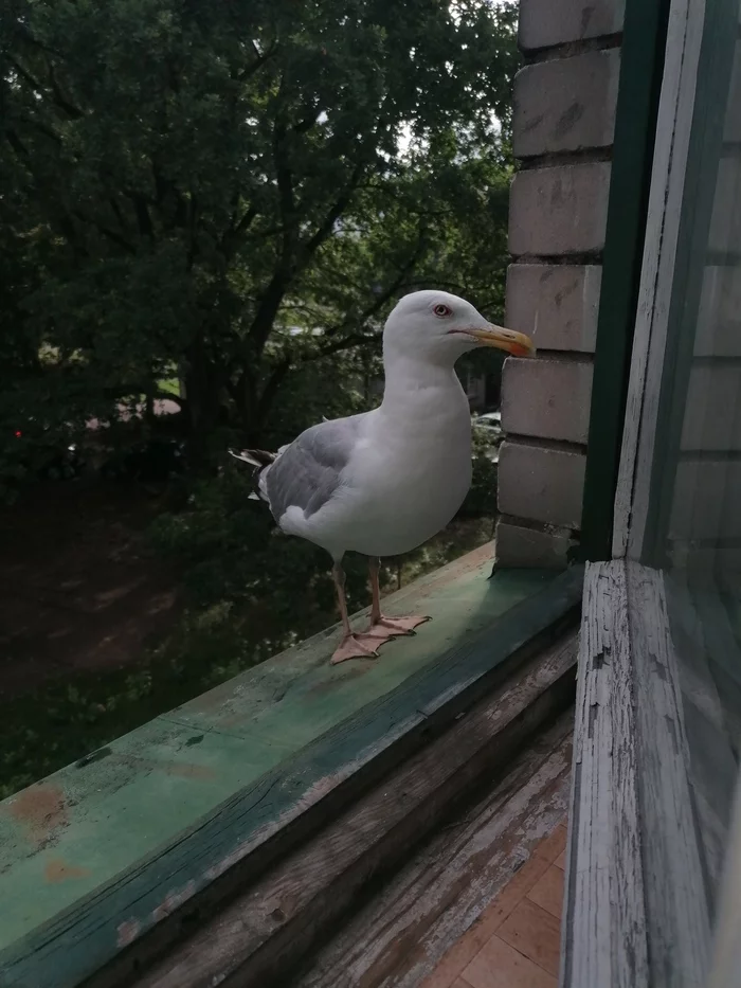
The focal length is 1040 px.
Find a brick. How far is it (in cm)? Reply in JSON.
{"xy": [565, 104], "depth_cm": 116.2}
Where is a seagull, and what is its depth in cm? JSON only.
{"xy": [385, 456], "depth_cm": 105.8}
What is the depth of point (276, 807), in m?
0.845
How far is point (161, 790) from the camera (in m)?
0.930
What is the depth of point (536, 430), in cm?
127.7
